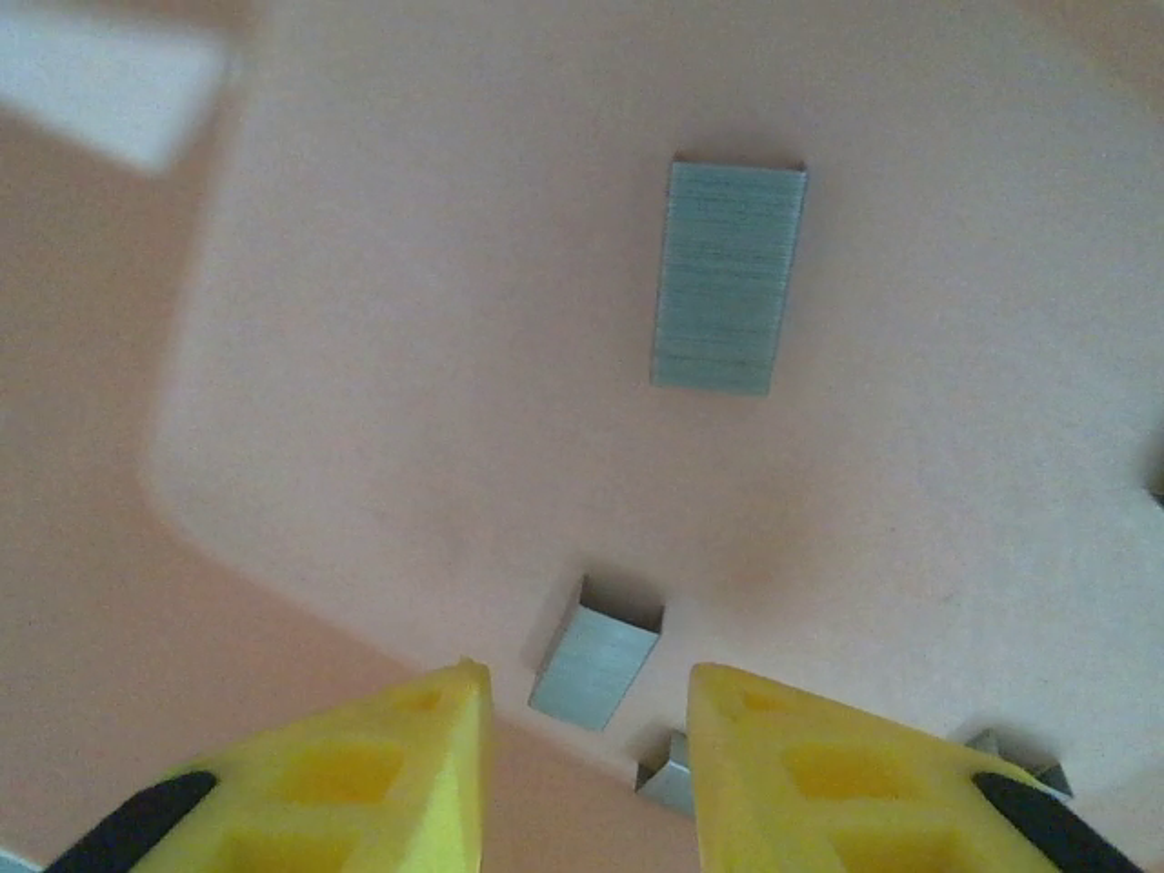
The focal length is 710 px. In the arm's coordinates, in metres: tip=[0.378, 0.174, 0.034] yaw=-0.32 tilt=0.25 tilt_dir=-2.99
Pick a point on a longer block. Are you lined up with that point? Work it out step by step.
Longer block: at (728, 273)
Where the gripper would land: (607, 640)
Error right in the picture ≈ 0.011 m
Error up in the picture ≈ 0.054 m
Picture right, in the arm's axes = (cos(yaw), sin(yaw)) = (cos(-0.32), sin(-0.32)) = (0.949, -0.315)
Picture up, in the arm's axes = (-sin(yaw), cos(yaw)) = (0.315, 0.949)
Move = error right · picture right + error up · picture up = 0.011 · (0.949, -0.315) + 0.054 · (0.315, 0.949) = (0.027, 0.048) m
New position = tip + move = (0.378, 0.174) + (0.027, 0.048) = (0.405, 0.222) m
Distance to move = √(0.027² + 0.048²) = 0.055 m
Lined up (within 0.02 m)? 0.055 ≥ 0.02, so no
